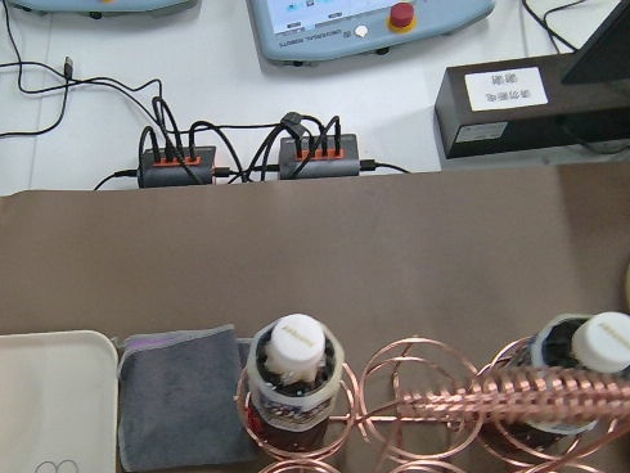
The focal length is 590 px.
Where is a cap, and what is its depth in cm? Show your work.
Pixel: (606, 341)
Edges: (605, 312), (605, 372)
Apparent size = 372 - 312 = 60 px
Physical size: about 3.1 cm
Depth = focal length * physical size / apparent size = 590 * 3.1 / 60 = 30.5 cm
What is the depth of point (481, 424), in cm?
49.6
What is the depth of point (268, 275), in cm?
58.5
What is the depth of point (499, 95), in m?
0.66
